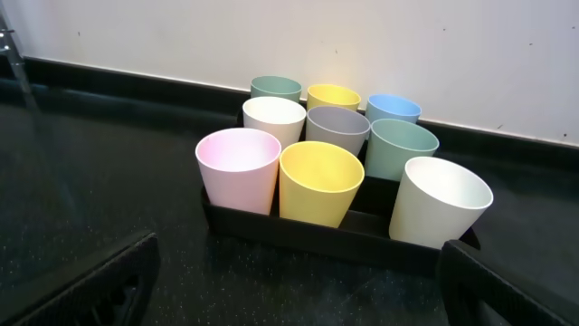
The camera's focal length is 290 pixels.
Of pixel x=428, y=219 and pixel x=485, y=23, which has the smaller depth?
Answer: pixel x=428, y=219
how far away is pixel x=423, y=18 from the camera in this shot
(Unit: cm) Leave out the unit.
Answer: 41.6
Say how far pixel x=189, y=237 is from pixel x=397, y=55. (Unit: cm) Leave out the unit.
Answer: 39.2
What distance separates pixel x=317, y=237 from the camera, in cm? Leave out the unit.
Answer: 26.7
